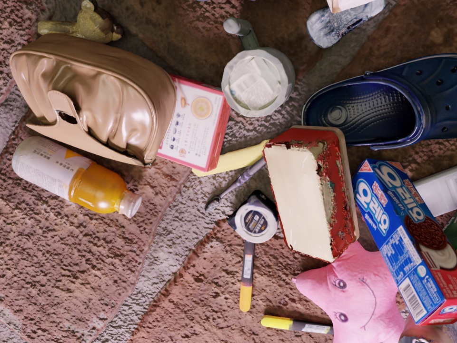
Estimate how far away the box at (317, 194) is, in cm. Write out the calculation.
Opposite edges: (301, 125), (323, 261)
Real size ≈ 17.6 cm
Size in the image = sqrt((323 - 301)^2 + (261 - 125)^2) = 138 px
Focal length ≈ 440 px
Distance = focal length * real size / size in the image = 440 * 17.6 / 138 = 56.1 cm
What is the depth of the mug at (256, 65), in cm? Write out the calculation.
Opposite edges: (247, 20), (247, 117)
Real size ≈ 12.1 cm
Size in the image = 117 - 20 = 97 px
Distance = focal length * real size / size in the image = 440 * 12.1 / 97 = 54.9 cm
